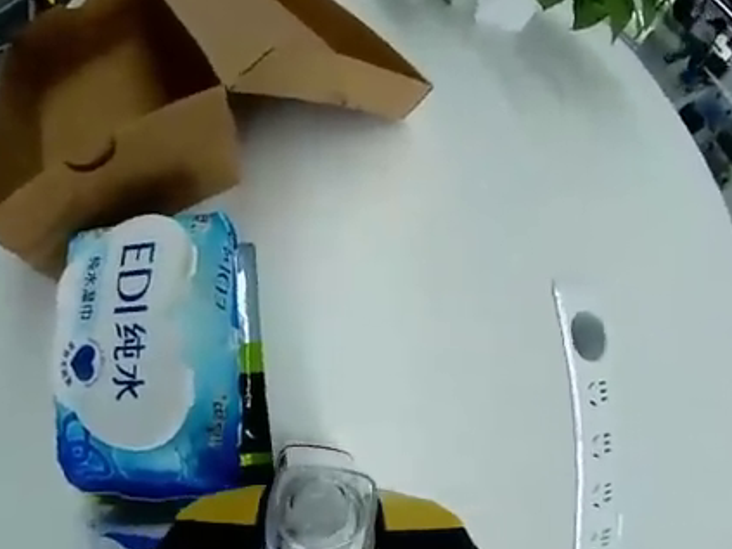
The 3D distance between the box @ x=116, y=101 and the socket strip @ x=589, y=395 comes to 0.470 metres.
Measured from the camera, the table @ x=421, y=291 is 0.236 metres away.
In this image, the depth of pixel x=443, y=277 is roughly 0.243 metres.
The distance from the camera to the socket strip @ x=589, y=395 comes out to 0.237 metres.
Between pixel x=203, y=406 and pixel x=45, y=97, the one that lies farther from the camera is pixel x=45, y=97.
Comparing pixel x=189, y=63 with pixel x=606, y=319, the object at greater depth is pixel x=606, y=319.
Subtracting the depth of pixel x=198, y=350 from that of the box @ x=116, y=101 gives 0.108 metres.
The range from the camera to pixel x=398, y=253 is 0.243 metres.
